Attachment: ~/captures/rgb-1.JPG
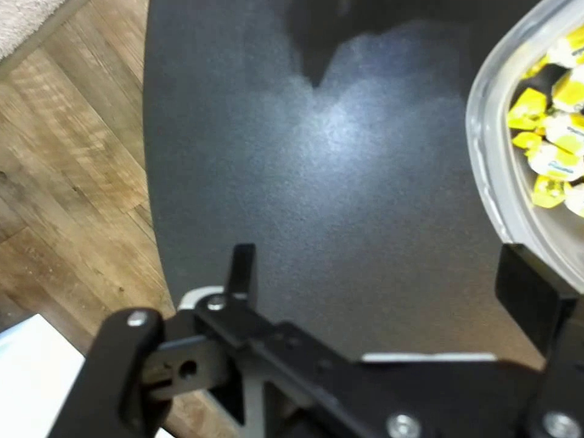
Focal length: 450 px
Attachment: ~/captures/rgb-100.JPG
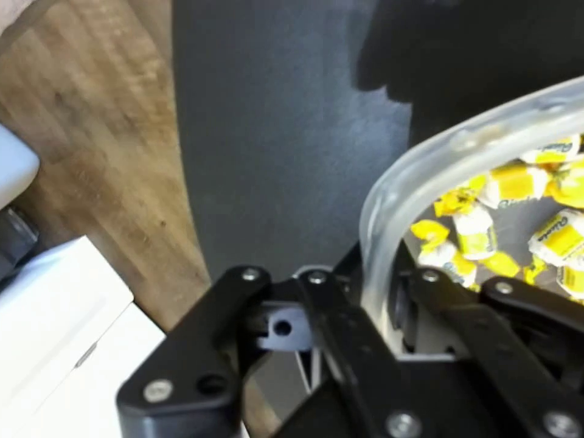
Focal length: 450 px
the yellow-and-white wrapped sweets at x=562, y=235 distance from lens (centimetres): 21.4
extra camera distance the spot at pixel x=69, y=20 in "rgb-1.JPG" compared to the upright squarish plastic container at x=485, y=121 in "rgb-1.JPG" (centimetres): 84.7
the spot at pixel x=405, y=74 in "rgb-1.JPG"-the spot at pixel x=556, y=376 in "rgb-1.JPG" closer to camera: spot at pixel x=556, y=376 in "rgb-1.JPG"
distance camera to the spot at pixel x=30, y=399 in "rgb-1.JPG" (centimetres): 150.6
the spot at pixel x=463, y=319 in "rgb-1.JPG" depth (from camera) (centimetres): 30.9
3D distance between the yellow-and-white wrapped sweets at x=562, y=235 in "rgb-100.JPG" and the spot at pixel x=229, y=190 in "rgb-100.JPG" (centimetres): 18.6
